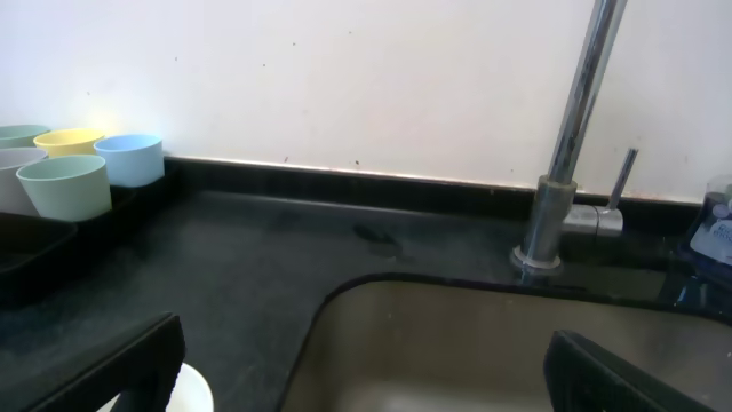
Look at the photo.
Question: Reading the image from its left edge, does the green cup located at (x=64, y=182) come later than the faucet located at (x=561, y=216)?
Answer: no

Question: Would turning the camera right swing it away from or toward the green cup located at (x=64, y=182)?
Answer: away from

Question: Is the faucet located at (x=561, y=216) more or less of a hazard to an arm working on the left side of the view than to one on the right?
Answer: less

